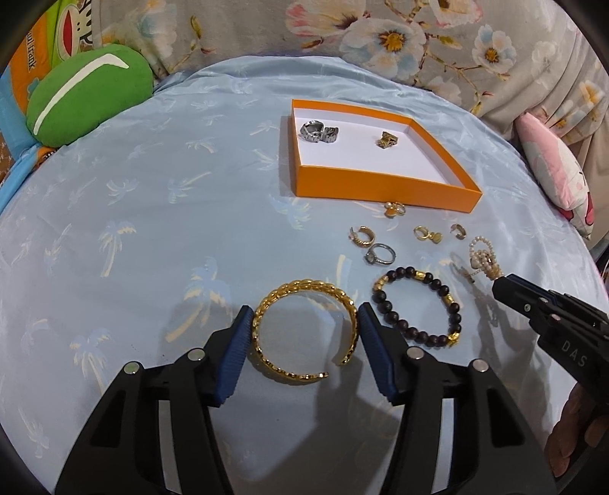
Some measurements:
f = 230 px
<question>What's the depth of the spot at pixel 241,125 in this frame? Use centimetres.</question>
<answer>~29.3 centimetres</answer>
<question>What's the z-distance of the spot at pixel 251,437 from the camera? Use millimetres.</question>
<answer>~85 millimetres</answer>
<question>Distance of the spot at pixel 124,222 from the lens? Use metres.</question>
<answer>~0.159 metres</answer>
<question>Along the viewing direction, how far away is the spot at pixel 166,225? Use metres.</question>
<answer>~0.162 metres</answer>
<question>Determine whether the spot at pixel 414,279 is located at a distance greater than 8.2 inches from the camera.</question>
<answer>no</answer>
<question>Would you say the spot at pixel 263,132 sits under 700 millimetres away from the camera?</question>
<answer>yes</answer>
